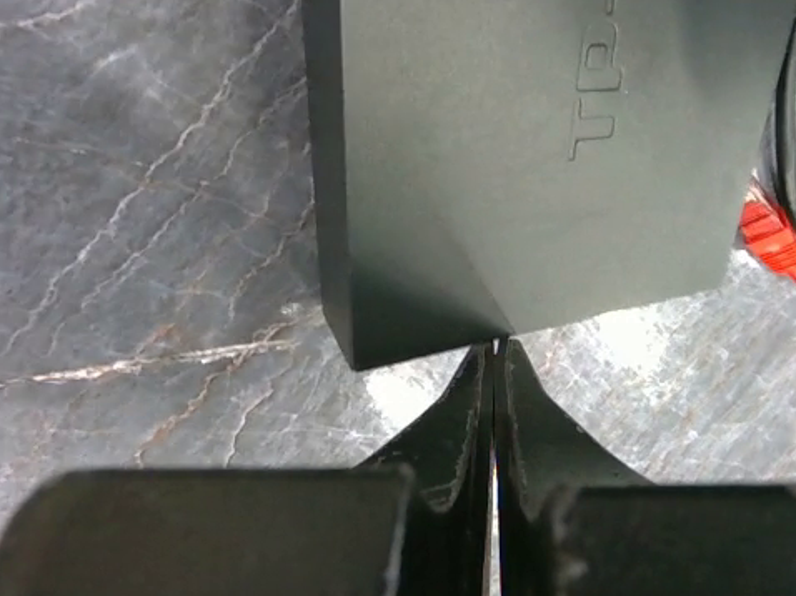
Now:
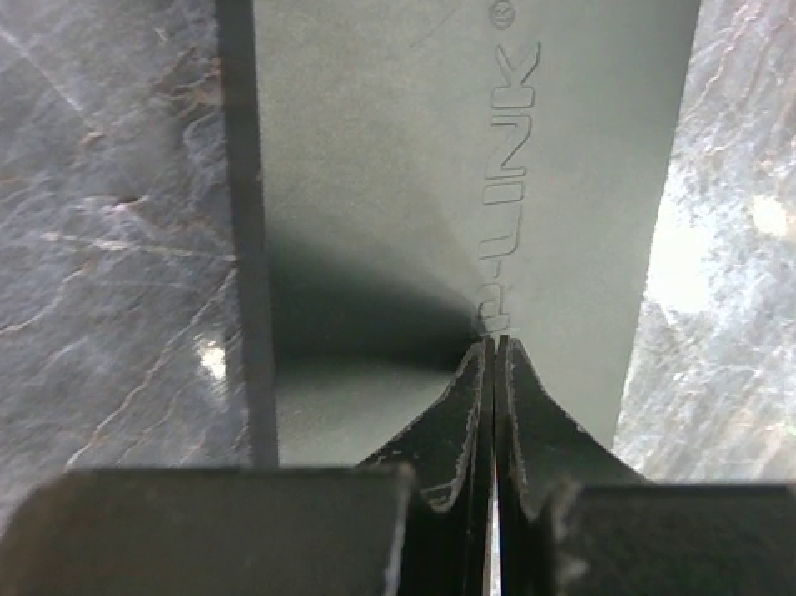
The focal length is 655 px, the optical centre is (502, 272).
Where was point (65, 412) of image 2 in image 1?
[113, 141]
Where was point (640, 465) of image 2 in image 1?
[738, 333]
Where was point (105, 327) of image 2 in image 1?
[156, 36]
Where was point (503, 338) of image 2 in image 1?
moved
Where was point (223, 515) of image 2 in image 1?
on the gripper
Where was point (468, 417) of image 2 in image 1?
on the gripper
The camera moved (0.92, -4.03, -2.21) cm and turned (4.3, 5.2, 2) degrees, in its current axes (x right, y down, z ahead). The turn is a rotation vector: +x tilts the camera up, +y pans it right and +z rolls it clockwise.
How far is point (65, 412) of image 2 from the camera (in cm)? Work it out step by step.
Same point in image 1: (113, 141)
Lens distortion: small
Corrected for the turn = (113, 141) rotated by (-4.3, -5.2, -2) degrees = (29, 200)
Shift in y = 200 - 412 = -212 px
Pixels from centre = 200 - 272 = -72 px
Depth = (focal length · move down - pixels from centre · move ahead) / shift = (655 · (-4.03) - (-72) · (-2.21)) / (-212) = (-2639.65 - 159.12) / (-212) = -2798.77 / (-212) = 13.2 cm
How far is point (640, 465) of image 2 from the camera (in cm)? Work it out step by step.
Same point in image 1: (738, 333)
Lens distortion: small
Corrected for the turn = (738, 333) rotated by (-4.3, -5.2, -2) degrees = (677, 373)
Shift in y = 373 - 465 = -92 px
Pixels from centre = 373 - 272 = 101 px
Depth = (focal length · move down - pixels from centre · move ahead) / shift = (655 · (-4.03) - 101 · (-2.21)) / (-92) = (-2639.65 - (-223.21)) / (-92) = -2416.44 / (-92) = 26.3 cm
